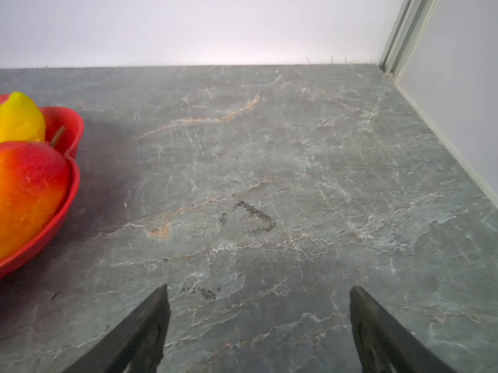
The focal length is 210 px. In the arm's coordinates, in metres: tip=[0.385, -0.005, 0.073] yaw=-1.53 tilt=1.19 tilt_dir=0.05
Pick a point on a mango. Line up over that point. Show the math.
Mango: at (13, 184)
Going straight down, the gripper lands at: (257, 324)
Error right in the image ≈ -0.136 m
Error up in the image ≈ 0.054 m
Image right, in the arm's axes = (cos(yaw), sin(yaw)) = (cos(-1.53), sin(-1.53)) = (0.041, -0.999)
Image up, in the arm's axes = (-sin(yaw), cos(yaw)) = (0.999, 0.041)
Move = error right · image right + error up · image up = -0.136 · (0.041, -0.999) + 0.054 · (0.999, 0.041) = (0.048, 0.138) m
Goal = tip + move = (0.385, -0.005) + (0.048, 0.138) = (0.433, 0.133) m
Length of the move = √(0.048² + 0.138²) = 0.146 m
Lined up to begin with (within 0.02 m)? 0.146 ≥ 0.02, so no
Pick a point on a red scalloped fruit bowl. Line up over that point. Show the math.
Red scalloped fruit bowl: at (59, 117)
Going straight down, the gripper lands at: (257, 324)
Error right in the image ≈ -0.184 m
Error up in the image ≈ 0.150 m
Image right, in the arm's axes = (cos(yaw), sin(yaw)) = (cos(-1.53), sin(-1.53)) = (0.041, -0.999)
Image up, in the arm's axes = (-sin(yaw), cos(yaw)) = (0.999, 0.041)
Move = error right · image right + error up · image up = -0.184 · (0.041, -0.999) + 0.150 · (0.999, 0.041) = (0.142, 0.190) m
Goal = tip + move = (0.385, -0.005) + (0.142, 0.190) = (0.527, 0.185) m
Length of the move = √(0.142² + 0.190²) = 0.237 m
Lined up to begin with (within 0.02 m)? 0.237 ≥ 0.02, so no
